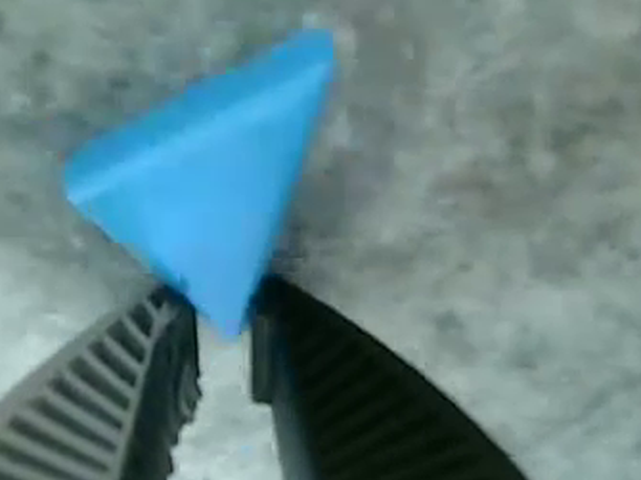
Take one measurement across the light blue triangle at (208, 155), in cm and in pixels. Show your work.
Physical span ≈ 2.2 cm
Endpoints: (125, 122), (292, 189)
Apparent span = sqrt((292 - 125)^2 + (189 - 122)^2) = 180 px
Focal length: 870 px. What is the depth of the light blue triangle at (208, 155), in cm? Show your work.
Depth = focal length * physical span / apparent span = 870 * 2.2 / 180 = 10.6 cm
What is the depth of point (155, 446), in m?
0.100
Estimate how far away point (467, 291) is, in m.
0.137
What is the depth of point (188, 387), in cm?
11.7
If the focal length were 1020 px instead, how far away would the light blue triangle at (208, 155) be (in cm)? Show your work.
Depth = focal length * physical span / apparent span = 1020 * 2.2 / 180 = 12.5 cm
